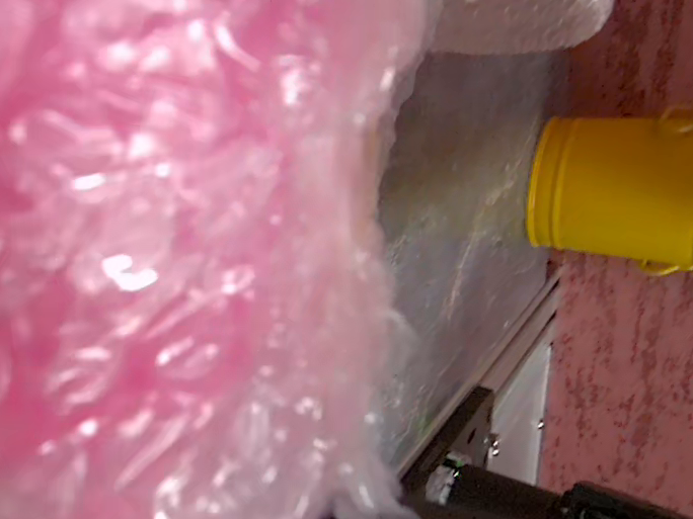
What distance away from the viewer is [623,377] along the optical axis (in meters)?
0.726

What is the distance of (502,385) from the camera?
59.5 cm

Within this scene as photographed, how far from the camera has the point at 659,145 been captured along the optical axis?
1.789 ft

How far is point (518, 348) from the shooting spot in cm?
62.3

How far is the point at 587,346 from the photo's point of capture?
0.732m

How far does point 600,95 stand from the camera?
664 millimetres

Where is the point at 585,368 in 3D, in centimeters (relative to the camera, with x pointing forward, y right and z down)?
(73.7, 19.8, 9.4)

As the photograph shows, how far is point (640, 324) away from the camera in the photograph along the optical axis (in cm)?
70.8

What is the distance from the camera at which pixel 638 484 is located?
2.454ft

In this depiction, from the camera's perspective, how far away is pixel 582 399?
0.746 metres
